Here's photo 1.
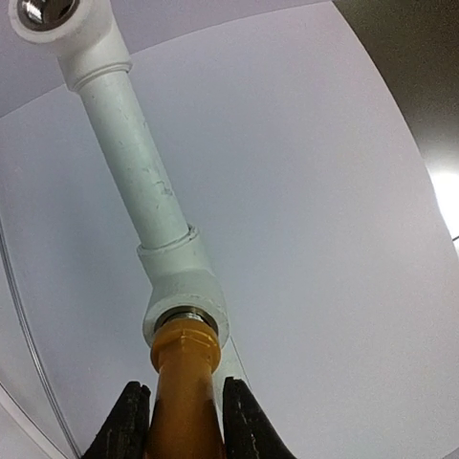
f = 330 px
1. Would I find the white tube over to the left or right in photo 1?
left
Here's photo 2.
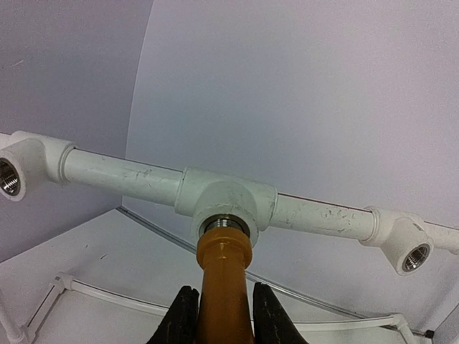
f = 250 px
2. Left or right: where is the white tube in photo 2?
left
